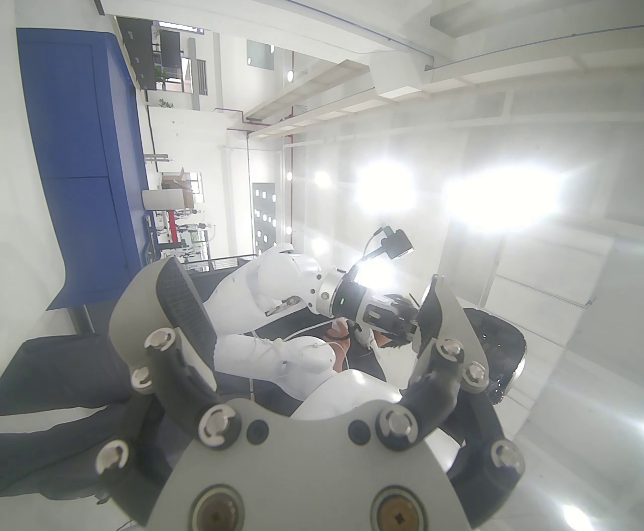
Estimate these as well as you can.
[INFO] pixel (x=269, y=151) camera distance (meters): 8.503
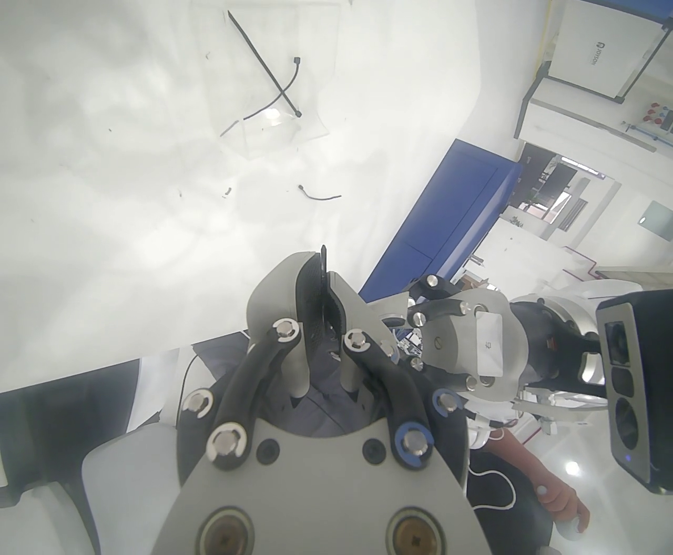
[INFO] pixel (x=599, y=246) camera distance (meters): 5.133
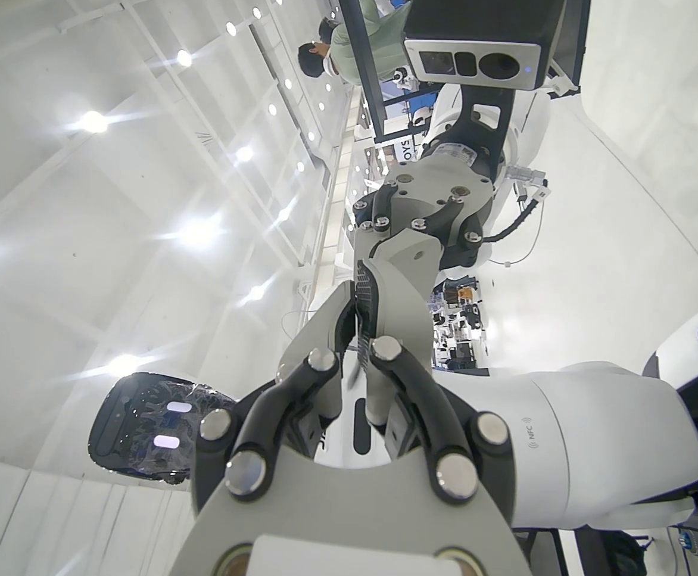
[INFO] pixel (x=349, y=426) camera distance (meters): 0.380
